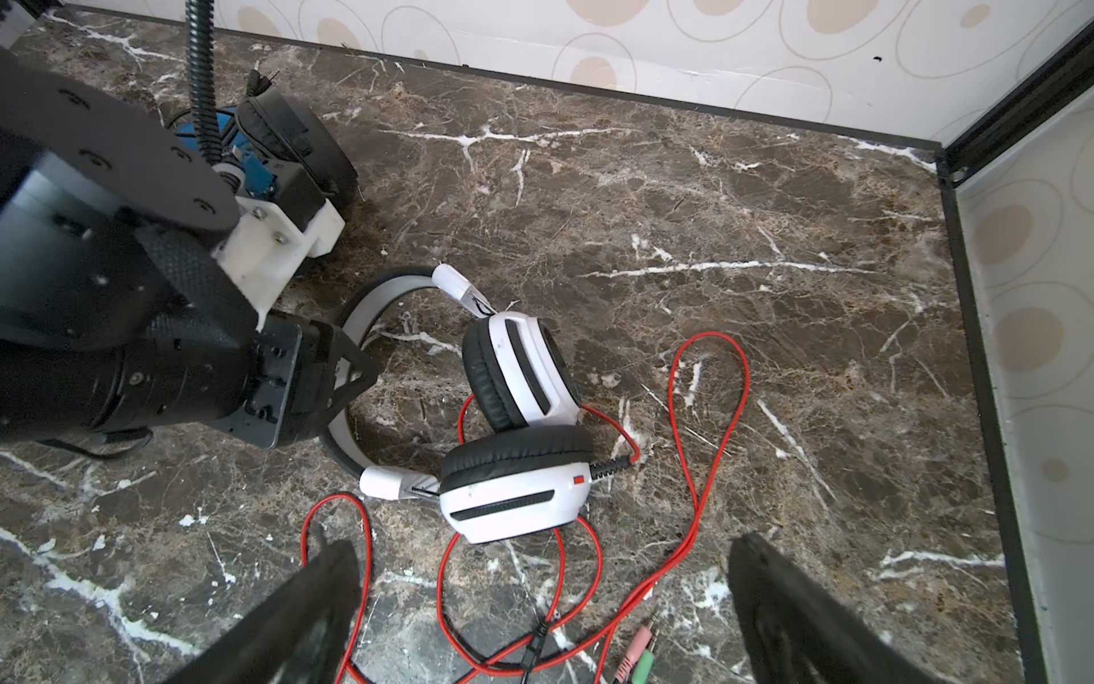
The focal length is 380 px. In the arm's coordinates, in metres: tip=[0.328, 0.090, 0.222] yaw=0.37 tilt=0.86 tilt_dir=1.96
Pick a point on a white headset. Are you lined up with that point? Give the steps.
White headset: pixel (509, 492)
Going straight down, the gripper lands at: (547, 530)
Offset right in the image ≈ -0.021 m
Offset up in the image ≈ 0.018 m
Image right, in the arm's axes = (cos(yaw), sin(yaw)) = (cos(0.37), sin(0.37)) = (0.932, 0.362)
Image up, in the arm's axes = (-sin(yaw), cos(yaw)) = (-0.362, 0.932)
Move = offset right × image right + offset up × image up = -0.021 × (0.932, 0.362) + 0.018 × (-0.362, 0.932) = (-0.026, 0.009) m
Goal = tip + move = (0.328, 0.090) + (-0.026, 0.009) = (0.302, 0.099) m
Length of the move = √((-0.026)² + 0.009²) = 0.028 m
Lined up (within 0.02 m)? 0.028 ≥ 0.02, so no
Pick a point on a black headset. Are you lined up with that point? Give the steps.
Black headset: pixel (289, 130)
Going straight down, the gripper lands at: (547, 530)
Offset right in the image ≈ -0.202 m
Offset up in the image ≈ 0.269 m
Image right, in the arm's axes = (cos(yaw), sin(yaw)) = (cos(0.37), sin(0.37)) = (0.932, 0.362)
Image up, in the arm's axes = (-sin(yaw), cos(yaw)) = (-0.362, 0.932)
Move = offset right × image right + offset up × image up = -0.202 × (0.932, 0.362) + 0.269 × (-0.362, 0.932) = (-0.286, 0.178) m
Goal = tip + move = (0.328, 0.090) + (-0.286, 0.178) = (0.042, 0.268) m
Length of the move = √((-0.286)² + 0.178²) = 0.337 m
Lined up (within 0.02 m)? 0.337 ≥ 0.02, so no
